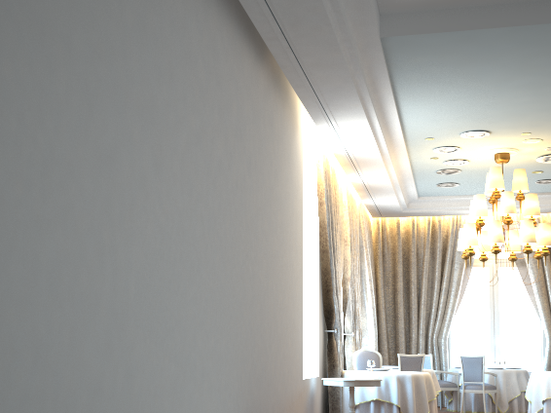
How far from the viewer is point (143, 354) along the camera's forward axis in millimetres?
5429

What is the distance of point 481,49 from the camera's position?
369 inches

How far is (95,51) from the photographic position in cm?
485

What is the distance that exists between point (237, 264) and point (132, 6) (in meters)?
3.09

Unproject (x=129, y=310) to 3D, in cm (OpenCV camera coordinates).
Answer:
(-89, 63, 522)

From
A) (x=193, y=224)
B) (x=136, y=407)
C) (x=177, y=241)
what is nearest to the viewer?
(x=136, y=407)

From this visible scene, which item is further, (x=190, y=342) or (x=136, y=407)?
(x=190, y=342)

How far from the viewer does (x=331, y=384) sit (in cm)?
1171

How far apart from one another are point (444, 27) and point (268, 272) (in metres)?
3.07

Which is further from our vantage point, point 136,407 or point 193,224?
point 193,224

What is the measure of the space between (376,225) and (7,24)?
51.7ft

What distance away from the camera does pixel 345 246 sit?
15.1 m

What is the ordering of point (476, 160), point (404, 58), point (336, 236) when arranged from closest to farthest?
point (404, 58), point (336, 236), point (476, 160)

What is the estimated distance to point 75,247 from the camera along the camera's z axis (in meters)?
4.48

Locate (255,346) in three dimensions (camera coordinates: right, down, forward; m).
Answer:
(-0.20, 1.39, 8.56)

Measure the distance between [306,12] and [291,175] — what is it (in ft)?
11.2

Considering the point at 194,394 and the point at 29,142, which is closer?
the point at 29,142

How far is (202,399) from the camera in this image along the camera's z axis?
6674 millimetres

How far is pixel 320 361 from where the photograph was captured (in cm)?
1273

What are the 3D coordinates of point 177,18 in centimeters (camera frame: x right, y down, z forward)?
(-72, -137, 638)

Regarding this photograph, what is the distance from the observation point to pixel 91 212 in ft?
15.5

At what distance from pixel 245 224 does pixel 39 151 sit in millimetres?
4292

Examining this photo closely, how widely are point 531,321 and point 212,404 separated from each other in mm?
19451
